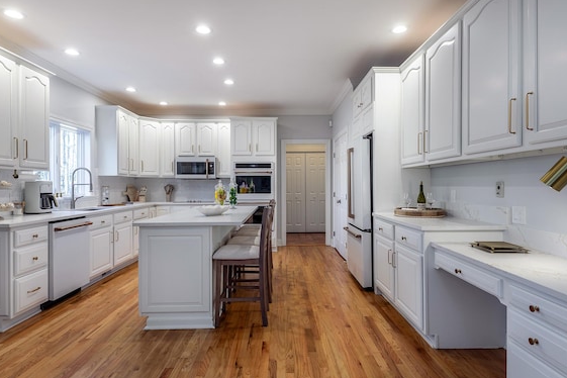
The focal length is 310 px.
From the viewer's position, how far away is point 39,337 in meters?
2.52

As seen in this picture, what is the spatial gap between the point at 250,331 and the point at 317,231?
5754mm

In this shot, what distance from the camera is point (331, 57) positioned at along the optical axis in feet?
12.0

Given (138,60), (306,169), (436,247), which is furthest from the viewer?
(306,169)

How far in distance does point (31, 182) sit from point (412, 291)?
3.91 metres

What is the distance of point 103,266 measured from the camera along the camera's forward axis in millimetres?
4014

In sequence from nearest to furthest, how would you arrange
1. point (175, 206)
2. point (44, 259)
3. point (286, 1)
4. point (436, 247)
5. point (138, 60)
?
point (436, 247) → point (286, 1) → point (44, 259) → point (138, 60) → point (175, 206)

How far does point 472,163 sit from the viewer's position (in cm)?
258

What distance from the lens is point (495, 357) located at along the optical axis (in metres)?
2.17

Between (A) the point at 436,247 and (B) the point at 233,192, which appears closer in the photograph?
(A) the point at 436,247

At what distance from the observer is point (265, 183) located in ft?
18.5

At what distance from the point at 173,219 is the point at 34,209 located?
1.83m

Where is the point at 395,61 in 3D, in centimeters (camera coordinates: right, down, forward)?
(138, -157, 385)

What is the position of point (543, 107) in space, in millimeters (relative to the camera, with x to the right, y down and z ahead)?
(1281, -401, 1536)

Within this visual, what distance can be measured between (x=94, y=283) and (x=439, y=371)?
3.86 meters

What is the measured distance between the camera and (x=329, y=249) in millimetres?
5963

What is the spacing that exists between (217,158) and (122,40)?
2.83m

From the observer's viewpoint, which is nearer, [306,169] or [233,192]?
[233,192]

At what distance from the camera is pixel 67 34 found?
3155 mm

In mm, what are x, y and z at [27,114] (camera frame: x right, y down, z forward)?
(-2534, -736, 3133)

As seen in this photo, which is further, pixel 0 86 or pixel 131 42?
pixel 131 42

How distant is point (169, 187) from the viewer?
239 inches

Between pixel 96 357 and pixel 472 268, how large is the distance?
2.51m
